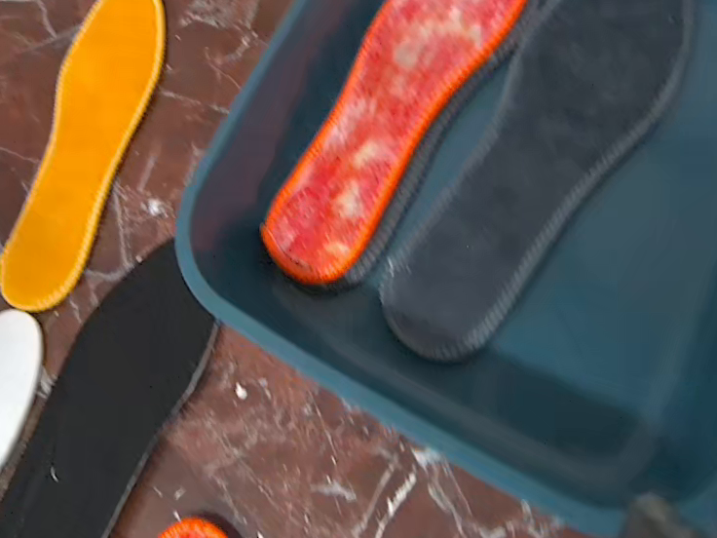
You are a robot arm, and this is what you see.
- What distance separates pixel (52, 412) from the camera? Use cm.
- 35.9 centimeters
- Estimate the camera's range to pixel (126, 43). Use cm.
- 44.0 centimeters
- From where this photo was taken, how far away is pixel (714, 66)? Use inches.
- 14.2 inches
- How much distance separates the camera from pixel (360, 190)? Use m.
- 0.358 meters
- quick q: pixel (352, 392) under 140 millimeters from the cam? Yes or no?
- no
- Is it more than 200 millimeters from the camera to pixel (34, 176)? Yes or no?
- yes
